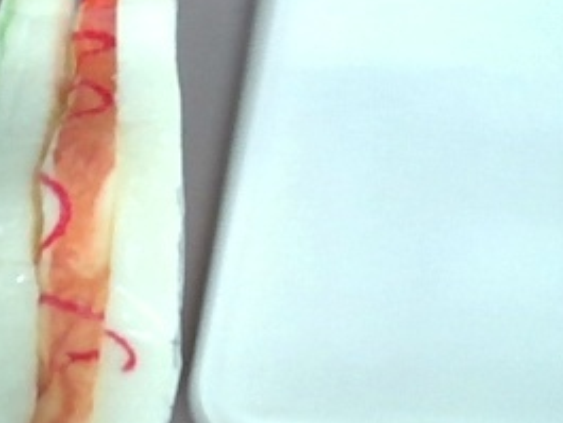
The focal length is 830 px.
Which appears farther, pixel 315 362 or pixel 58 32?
pixel 315 362

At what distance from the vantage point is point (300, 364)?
1.206 feet

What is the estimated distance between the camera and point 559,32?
1.207 ft

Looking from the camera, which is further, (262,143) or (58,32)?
(262,143)

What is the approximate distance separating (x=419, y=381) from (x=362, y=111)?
0.398 ft

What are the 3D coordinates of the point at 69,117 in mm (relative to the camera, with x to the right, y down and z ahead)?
(-35, -15, 132)

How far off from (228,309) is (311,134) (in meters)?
0.081

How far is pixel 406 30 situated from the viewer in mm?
351

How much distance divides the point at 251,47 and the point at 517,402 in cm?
19.7

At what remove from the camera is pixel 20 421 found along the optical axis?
0.117m

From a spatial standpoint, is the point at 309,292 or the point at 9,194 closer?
the point at 9,194

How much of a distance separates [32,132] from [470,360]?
0.293 meters

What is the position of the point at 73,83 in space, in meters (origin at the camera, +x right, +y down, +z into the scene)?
(-0.036, -0.022, 0.137)

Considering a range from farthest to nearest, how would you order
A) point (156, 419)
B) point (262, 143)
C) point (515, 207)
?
point (515, 207) → point (262, 143) → point (156, 419)

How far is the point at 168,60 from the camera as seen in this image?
0.142 metres

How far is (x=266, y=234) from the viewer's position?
35.3 cm

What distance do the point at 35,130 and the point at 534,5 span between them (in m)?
0.283

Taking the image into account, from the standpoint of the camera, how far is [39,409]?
0.387 feet

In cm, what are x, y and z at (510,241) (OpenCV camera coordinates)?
(9.7, 1.2, 38.1)

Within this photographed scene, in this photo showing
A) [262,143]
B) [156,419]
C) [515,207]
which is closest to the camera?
[156,419]

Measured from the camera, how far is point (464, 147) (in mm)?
367

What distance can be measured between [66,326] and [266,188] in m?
0.231

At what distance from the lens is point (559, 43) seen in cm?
36.9
